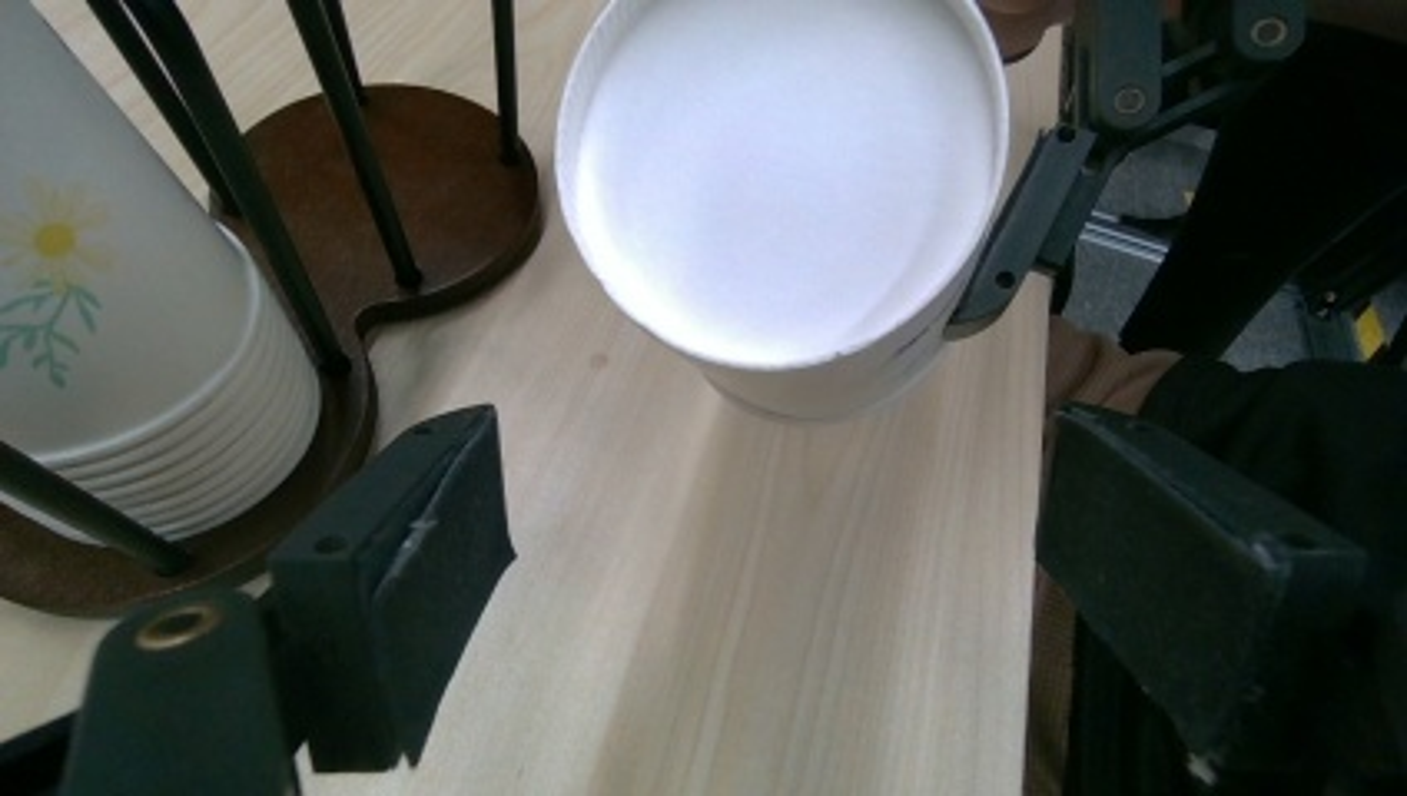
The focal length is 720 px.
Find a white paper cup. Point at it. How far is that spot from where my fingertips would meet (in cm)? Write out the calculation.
Where the fingertips would meet: at (765, 446), depth ≈ 11.4 cm
White paper cup: at (784, 124), depth ≈ 8.4 cm
Forward = object depth - fingertip depth = 8.4 - 11.4 = -3.0 cm
Right of the fingertips ≈ 0.0 cm
Down from the fingertips ≈ -4.0 cm
Straight-line distance = √(forward² + right² + down²) = √((-3.0)² + 0.0² + (-4.0)²) = 5.0 cm
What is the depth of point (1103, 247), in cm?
124.3
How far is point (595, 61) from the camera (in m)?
0.088
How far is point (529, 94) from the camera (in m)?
0.301
